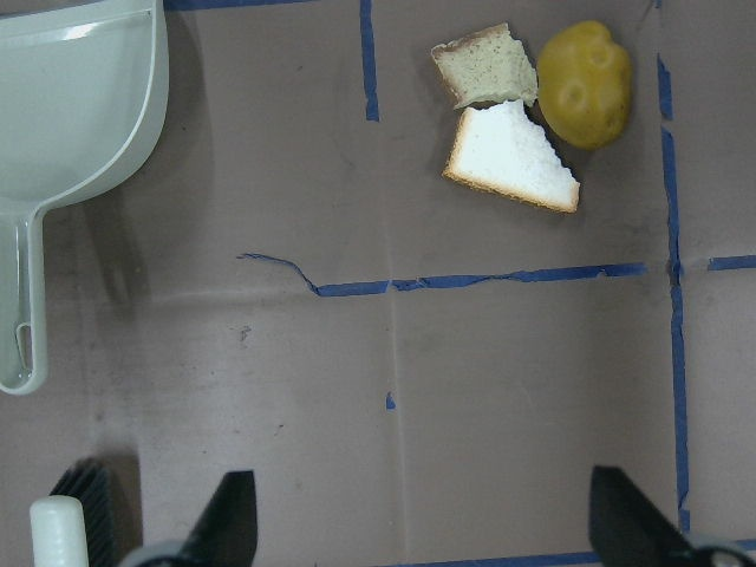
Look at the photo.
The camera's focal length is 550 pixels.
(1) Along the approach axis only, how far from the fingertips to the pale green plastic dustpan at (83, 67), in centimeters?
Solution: That'd be 30.2 cm.
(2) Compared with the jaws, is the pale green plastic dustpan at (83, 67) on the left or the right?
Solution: I'm going with left.
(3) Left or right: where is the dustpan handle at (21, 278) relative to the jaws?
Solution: Easy: left.
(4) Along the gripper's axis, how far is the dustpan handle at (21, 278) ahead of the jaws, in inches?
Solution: 8.8 in forward.
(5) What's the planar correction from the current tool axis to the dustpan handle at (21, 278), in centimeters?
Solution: Move the gripper 26.1 cm left and 3.7 cm up.
